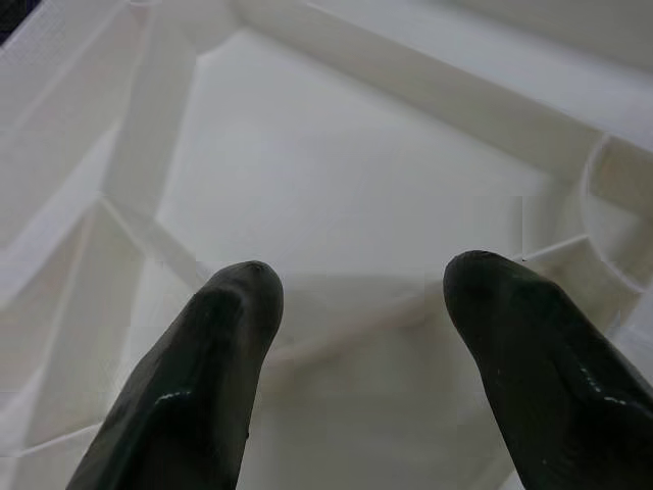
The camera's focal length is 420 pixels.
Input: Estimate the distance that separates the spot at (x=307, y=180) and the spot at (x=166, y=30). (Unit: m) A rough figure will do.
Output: They're about 0.10 m apart.
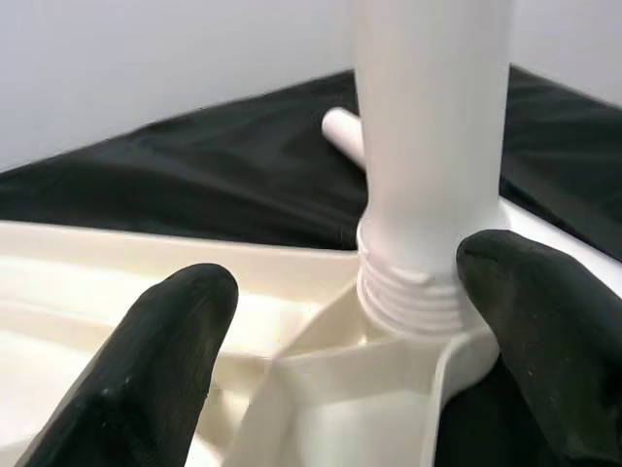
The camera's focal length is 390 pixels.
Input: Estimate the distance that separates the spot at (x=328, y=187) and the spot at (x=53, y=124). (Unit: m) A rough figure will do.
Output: They're about 0.27 m apart.
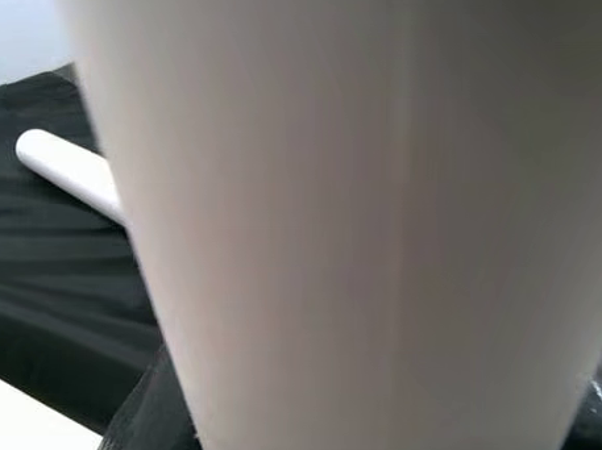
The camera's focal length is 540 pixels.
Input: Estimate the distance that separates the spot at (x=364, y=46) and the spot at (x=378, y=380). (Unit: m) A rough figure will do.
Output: They're about 0.03 m apart.
